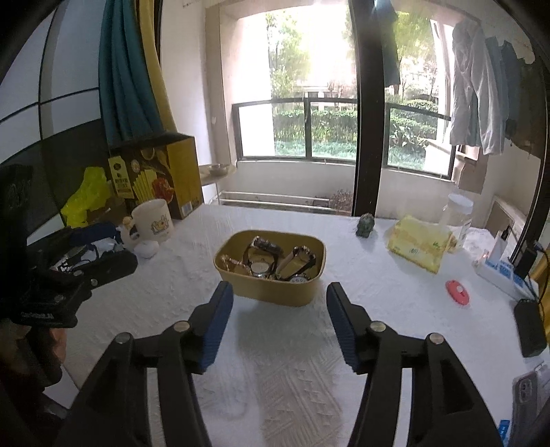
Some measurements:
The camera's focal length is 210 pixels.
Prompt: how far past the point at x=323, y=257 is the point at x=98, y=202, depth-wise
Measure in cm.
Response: Roughly 18.1 cm

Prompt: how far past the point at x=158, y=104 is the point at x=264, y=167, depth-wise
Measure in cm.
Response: Roughly 161.6 cm

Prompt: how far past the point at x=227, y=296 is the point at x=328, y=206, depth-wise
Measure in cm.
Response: Roughly 190.9 cm

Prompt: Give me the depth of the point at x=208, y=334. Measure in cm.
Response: Roughly 7.8 cm

